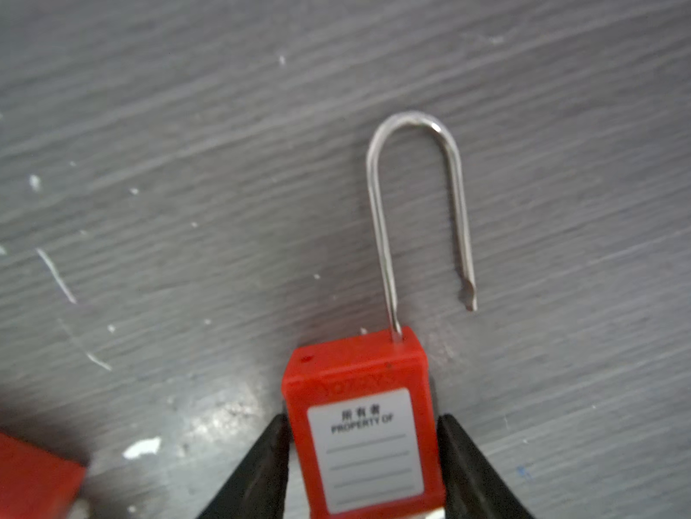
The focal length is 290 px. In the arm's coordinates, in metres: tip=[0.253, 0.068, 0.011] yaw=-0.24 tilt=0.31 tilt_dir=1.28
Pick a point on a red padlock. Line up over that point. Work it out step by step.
Red padlock: pixel (356, 382)
Going straight down, the gripper lands at: (361, 427)
Offset right in the image ≈ -0.003 m
Offset up in the image ≈ 0.023 m
Image right, in the arm's axes = (cos(yaw), sin(yaw)) = (cos(-0.24), sin(-0.24)) = (0.971, -0.238)
Image up, in the arm's axes = (-sin(yaw), cos(yaw)) = (0.238, 0.971)
Move = offset right · image right + offset up · image up = -0.003 · (0.971, -0.238) + 0.023 · (0.238, 0.971) = (0.003, 0.023) m
New position = tip + move = (0.253, 0.068) + (0.003, 0.023) = (0.256, 0.091) m
Length of the move = √(0.003² + 0.023²) = 0.023 m
Lined up already (within 0.02 m)? 0.023 ≥ 0.02, so no
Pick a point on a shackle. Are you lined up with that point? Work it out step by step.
Shackle: pixel (402, 120)
Going straight down, the gripper lands at: (361, 427)
Offset right in the image ≈ 0.011 m
Offset up in the image ≈ 0.089 m
Image right, in the arm's axes = (cos(yaw), sin(yaw)) = (cos(-0.24), sin(-0.24)) = (0.971, -0.238)
Image up, in the arm's axes = (-sin(yaw), cos(yaw)) = (0.238, 0.971)
Move = offset right · image right + offset up · image up = 0.011 · (0.971, -0.238) + 0.089 · (0.238, 0.971) = (0.032, 0.084) m
New position = tip + move = (0.253, 0.068) + (0.032, 0.084) = (0.285, 0.152) m
Length of the move = √(0.032² + 0.084²) = 0.090 m
Lined up (within 0.02 m)? 0.090 ≥ 0.02, so no
